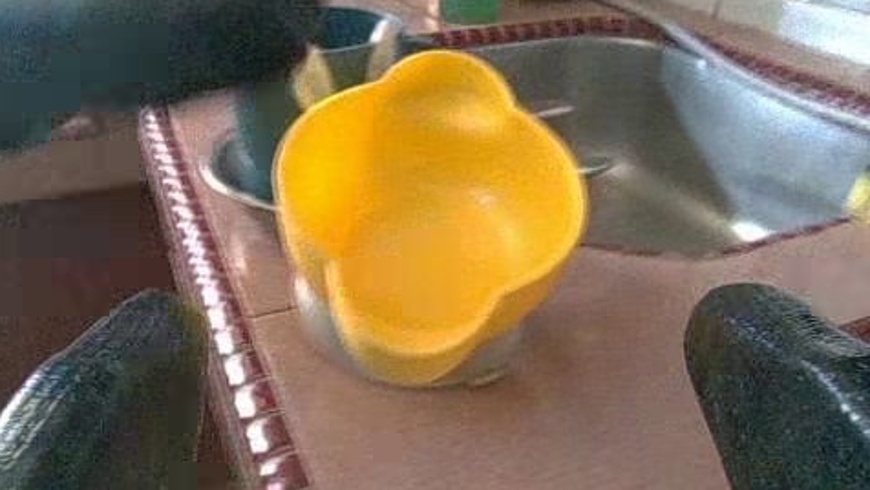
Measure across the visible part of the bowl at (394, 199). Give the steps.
True size ~ 10.4 cm
Endpoints: (287, 131), (547, 296)
Size in pixels = sqrt((547 - 287)**2 + (296 - 131)**2) = 308 px
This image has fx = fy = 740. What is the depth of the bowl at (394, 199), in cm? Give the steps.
Distance = focal length * true size / size in pixels = 740 * 10.4 / 308 = 25.0 cm
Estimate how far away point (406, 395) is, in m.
0.259
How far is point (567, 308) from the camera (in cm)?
30.3
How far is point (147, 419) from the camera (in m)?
0.078
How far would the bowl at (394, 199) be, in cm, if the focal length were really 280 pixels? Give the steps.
Distance = focal length * true size / size in pixels = 280 * 10.4 / 308 = 9.5 cm
